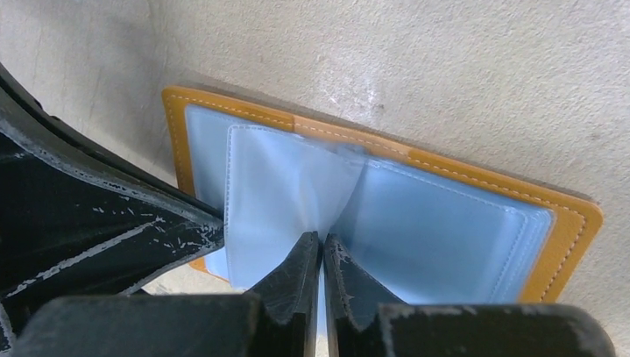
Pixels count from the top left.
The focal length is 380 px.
> Compute the depth of the surface at [99, 268] in camera coordinates. In inches, please.
About 5.3 inches from the camera.
> Is the surface at [169, 162] nearer than 5.2 inches to the camera or not? Reply YES or NO.
NO.
> does the camera sit more than 2.4 inches from the surface at [112, 197]
Reply YES or NO.
YES.
> Depth estimate for the surface at [322, 205], please. In inches, please.
Somewhere near 5.7 inches.
> I'd like to know the distance between the surface at [331, 25] and the surface at [169, 162]. In inches, please.
Roughly 4.3 inches.
> Quick sanity check: the surface at [53, 80] more than 20 inches out from the camera? Reply YES or NO.
NO.
> Nearer to camera: the surface at [331, 25], or the surface at [52, 352]?
I'd say the surface at [52, 352].
